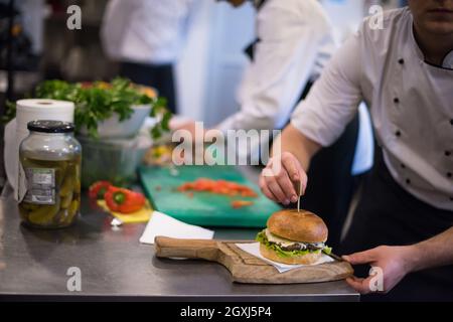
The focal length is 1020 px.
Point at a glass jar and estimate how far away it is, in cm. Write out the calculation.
Pixel: (49, 175)
Endpoints: (48, 227), (50, 121)
Size in the image = √((50 - 48)² + (227 - 121)²) = 106 px
Real size ≈ 18.2 cm
Depth = focal length · real size / size in the image = 1020 · 18.2 / 106 = 175.1 cm
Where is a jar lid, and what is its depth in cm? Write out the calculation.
Pixel: (50, 127)
Endpoints: (27, 126), (73, 128)
Size in the image = √((73 - 27)² + (128 - 126)²) = 46 px
Real size ≈ 7.9 cm
Depth = focal length · real size / size in the image = 1020 · 7.9 / 46 = 175.2 cm
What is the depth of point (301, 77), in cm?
244.8
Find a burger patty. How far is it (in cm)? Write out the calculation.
Pixel: (293, 244)
Endpoints: (267, 238), (322, 249)
Size in the image = √((322 - 267)² + (249 - 238)²) = 56 px
Real size ≈ 9.0 cm
Depth = focal length · real size / size in the image = 1020 · 9.0 / 56 = 163.9 cm
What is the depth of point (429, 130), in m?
1.835
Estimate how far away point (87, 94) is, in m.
2.054
